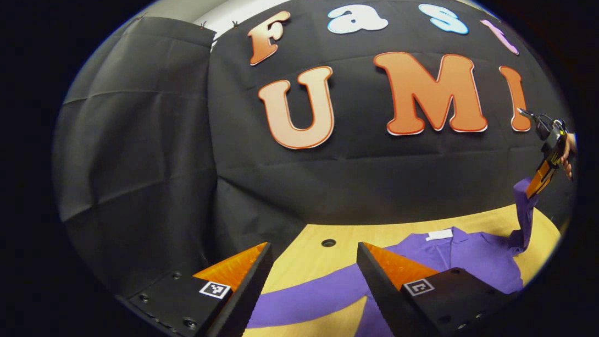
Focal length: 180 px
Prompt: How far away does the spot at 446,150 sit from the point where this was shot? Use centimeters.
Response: 43.5 cm

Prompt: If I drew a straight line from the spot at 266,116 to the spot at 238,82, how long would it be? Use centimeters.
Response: 30.1 cm

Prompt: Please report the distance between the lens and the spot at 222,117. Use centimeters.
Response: 83.1 cm

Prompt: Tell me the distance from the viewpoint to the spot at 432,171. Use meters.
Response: 0.485 m

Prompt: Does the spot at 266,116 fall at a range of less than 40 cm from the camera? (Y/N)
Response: N

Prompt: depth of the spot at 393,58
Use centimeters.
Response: 40.9 cm

